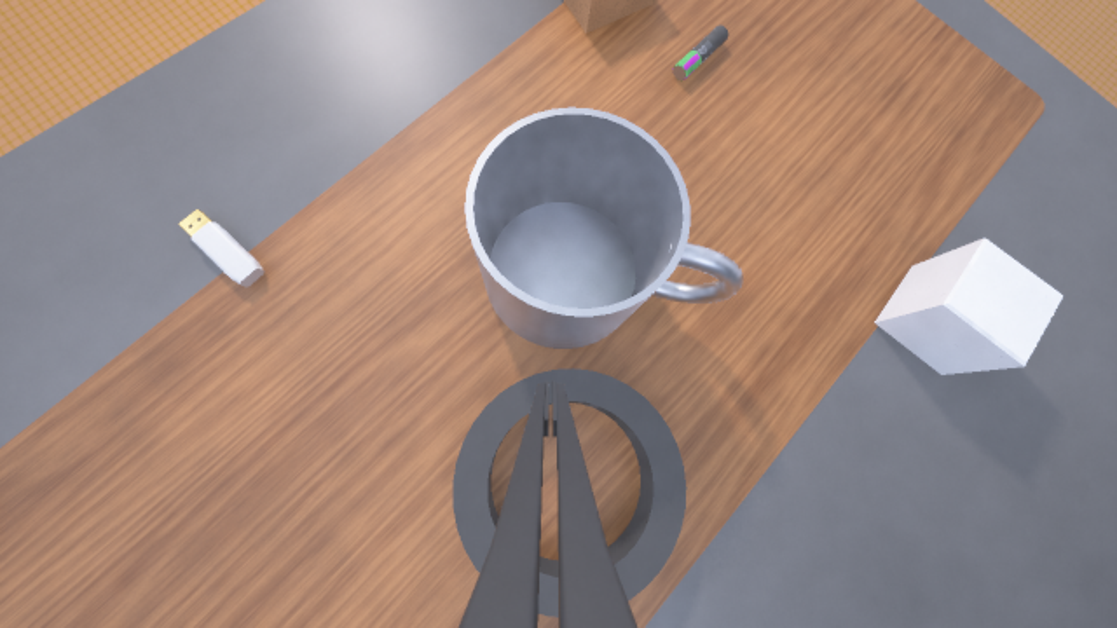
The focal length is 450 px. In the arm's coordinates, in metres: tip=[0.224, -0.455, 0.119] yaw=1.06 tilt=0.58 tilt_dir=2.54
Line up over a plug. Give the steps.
Plug: at (222, 248)
Where the gripper would land: (540, 400)
Error right in the image ≈ -0.164 m
Error up in the image ≈ 0.076 m
Image right, in the arm's axes = (cos(yaw), sin(yaw)) = (cos(1.06), sin(1.06)) = (0.489, 0.872)
Image up, in the arm's axes = (-sin(yaw), cos(yaw)) = (-0.872, 0.489)
Move = error right * image right + error up * image up = -0.164 * (0.489, 0.872) + 0.076 * (-0.872, 0.489) = (-0.146, -0.106) m
New position = tip + move = (0.224, -0.455) + (-0.146, -0.106) = (0.078, -0.561) m
Distance to move = sqrt((-0.146)^2 + (-0.106)^2) = 0.180 m
Lined up before moving (within 0.02 m)? 0.180 >= 0.02, so no
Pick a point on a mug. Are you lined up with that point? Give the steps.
Mug: at (583, 227)
Where the gripper would land: (540, 400)
Error right in the image ≈ 0.024 m
Error up in the image ≈ 0.097 m
Image right, in the arm's axes = (cos(yaw), sin(yaw)) = (cos(1.06), sin(1.06)) = (0.489, 0.872)
Image up, in the arm's axes = (-sin(yaw), cos(yaw)) = (-0.872, 0.489)
Move = error right * image right + error up * image up = 0.024 * (0.489, 0.872) + 0.097 * (-0.872, 0.489) = (-0.073, 0.068) m
New position = tip + move = (0.224, -0.455) + (-0.073, 0.068) = (0.151, -0.387) m
Distance to move = sqrt((-0.073)^2 + 0.068^2) = 0.100 m
Lined up (within 0.02 m)? 0.100 >= 0.02, so no
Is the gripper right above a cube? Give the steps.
Cube: at (971, 311)
Where the gripper would land: (540, 400)
Error right in the image ≈ 0.204 m
Error up in the image ≈ 0.042 m
Image right, in the arm's axes = (cos(yaw), sin(yaw)) = (cos(1.06), sin(1.06)) = (0.489, 0.872)
Image up, in the arm's axes = (-sin(yaw), cos(yaw)) = (-0.872, 0.489)
Move = error right * image right + error up * image up = 0.204 * (0.489, 0.872) + 0.042 * (-0.872, 0.489) = (0.063, 0.198) m
New position = tip + move = (0.224, -0.455) + (0.063, 0.198) = (0.287, -0.257) m
Distance to move = sqrt(0.063^2 + 0.198^2) = 0.208 m
Lined up (within 0.02 m)? 0.208 >= 0.02, so no
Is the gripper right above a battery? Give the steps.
Battery: at (700, 53)
Where the gripper would land: (540, 400)
Error right in the image ≈ 0.098 m
Error up in the image ≈ 0.214 m
Image right, in the arm's axes = (cos(yaw), sin(yaw)) = (cos(1.06), sin(1.06)) = (0.489, 0.872)
Image up, in the arm's axes = (-sin(yaw), cos(yaw)) = (-0.872, 0.489)
Move = error right * image right + error up * image up = 0.098 * (0.489, 0.872) + 0.214 * (-0.872, 0.489) = (-0.139, 0.190) m
New position = tip + move = (0.224, -0.455) + (-0.139, 0.190) = (0.085, -0.265) m
Distance to move = sqrt((-0.139)^2 + 0.190^2) = 0.235 m
Lined up (within 0.02 m)? 0.235 >= 0.02, so no
